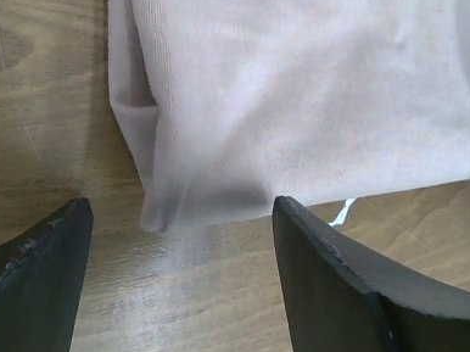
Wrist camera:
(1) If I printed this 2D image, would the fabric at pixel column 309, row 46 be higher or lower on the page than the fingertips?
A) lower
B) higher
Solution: B
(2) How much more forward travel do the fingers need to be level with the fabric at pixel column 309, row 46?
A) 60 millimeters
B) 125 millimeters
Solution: A
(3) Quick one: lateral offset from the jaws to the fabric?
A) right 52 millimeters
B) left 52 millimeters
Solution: A
